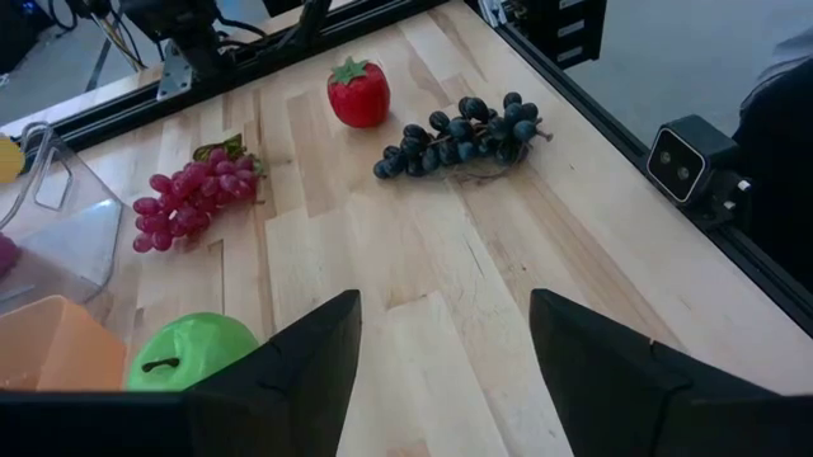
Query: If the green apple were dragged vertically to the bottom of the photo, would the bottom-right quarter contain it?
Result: No
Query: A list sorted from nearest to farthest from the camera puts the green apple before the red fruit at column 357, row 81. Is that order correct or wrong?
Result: Correct
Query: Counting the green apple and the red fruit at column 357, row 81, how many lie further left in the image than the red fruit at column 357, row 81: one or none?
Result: One
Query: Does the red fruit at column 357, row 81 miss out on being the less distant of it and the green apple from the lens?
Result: Yes
